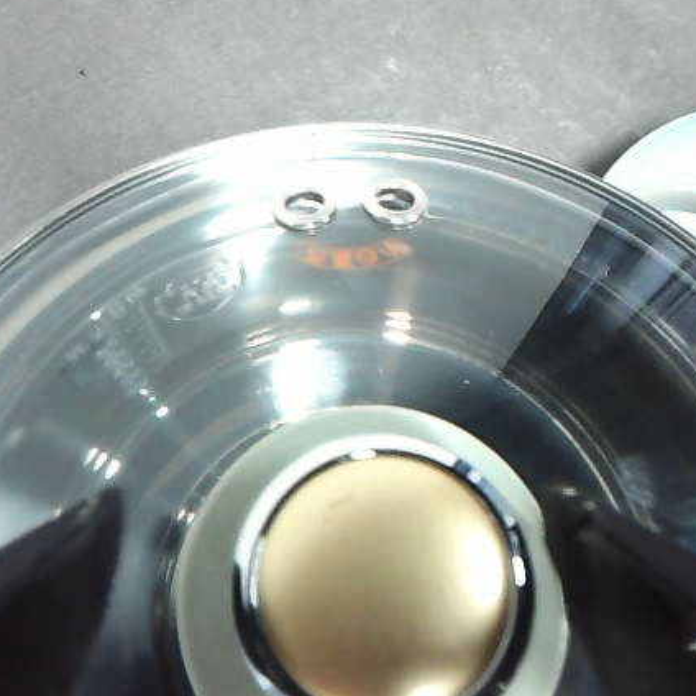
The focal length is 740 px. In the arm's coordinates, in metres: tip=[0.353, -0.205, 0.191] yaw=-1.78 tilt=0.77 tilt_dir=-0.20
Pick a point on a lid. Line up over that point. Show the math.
Lid: at (283, 314)
Where the gripper would land: (336, 507)
Offset right in the image ≈ -0.016 m
Offset up in the image ≈ 0.069 m
Image right, in the arm's axes = (cos(yaw), sin(yaw)) = (cos(-1.78), sin(-1.78)) = (-0.208, -0.978)
Image up, in the arm's axes = (-sin(yaw), cos(yaw)) = (0.978, -0.208)
Move = offset right × image right + offset up × image up = -0.016 × (-0.208, -0.978) + 0.069 × (0.978, -0.208) = (0.071, 0.001) m
Goal = tip + move = (0.353, -0.205) + (0.071, 0.001) = (0.424, -0.204) m
Length of the move = √(0.071² + 0.001²) = 0.071 m
Lined up to begin with (within 0.02 m)? 0.071 ≥ 0.02, so no
